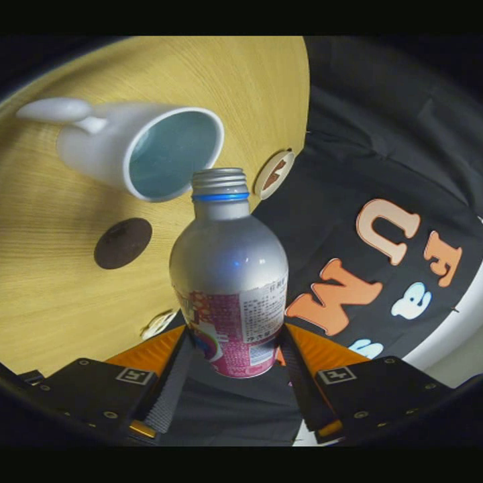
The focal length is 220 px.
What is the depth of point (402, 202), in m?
0.711
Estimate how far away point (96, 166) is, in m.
0.113
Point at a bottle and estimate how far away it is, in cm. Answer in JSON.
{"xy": [228, 269], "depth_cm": 9.8}
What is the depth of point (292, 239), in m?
0.831
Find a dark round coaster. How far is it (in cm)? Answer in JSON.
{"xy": [123, 243], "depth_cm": 28.6}
